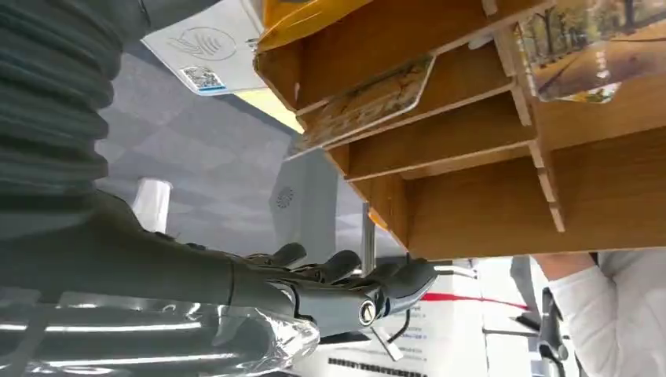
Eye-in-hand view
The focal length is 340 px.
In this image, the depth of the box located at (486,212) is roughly 8.7 inches.
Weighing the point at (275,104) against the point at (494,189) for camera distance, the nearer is the point at (494,189).
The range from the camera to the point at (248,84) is 9.6 inches.
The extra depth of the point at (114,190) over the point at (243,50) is 114.8 inches.
